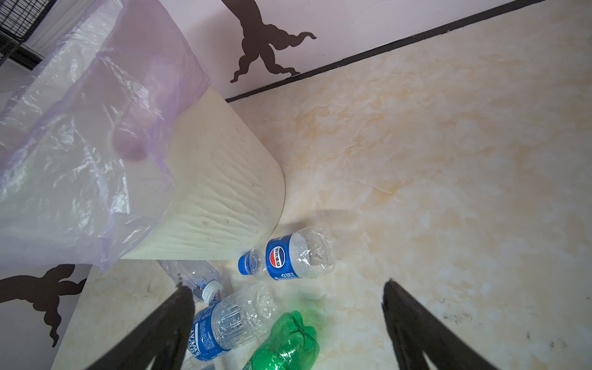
How far must you still advance to be level with the green bottle located at [288, 351] in meters? Digits only.
Answer: 0.068
How much lateral travel brings the tool tip in line with the green bottle located at [288, 351] in meters? Digits only. Positive means left.
Answer: -0.003
Which way, and how far, should the hand shift sideways to be centered on the white cap located at [212, 293] in meters? Digits only. Use signs: + is left.
Answer: 0.118
What's the approach-axis offset to the white cap located at [212, 293] from the fingertips in meters? Digits only.
Answer: 0.160
